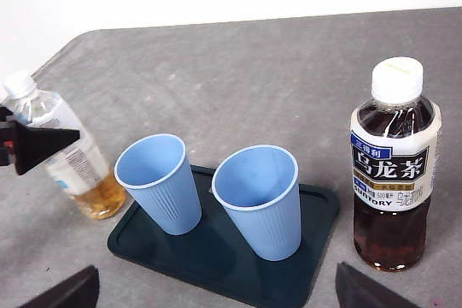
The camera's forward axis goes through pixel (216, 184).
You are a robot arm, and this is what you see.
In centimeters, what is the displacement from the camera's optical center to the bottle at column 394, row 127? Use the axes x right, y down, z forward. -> (11.9, -3.8, 26.0)
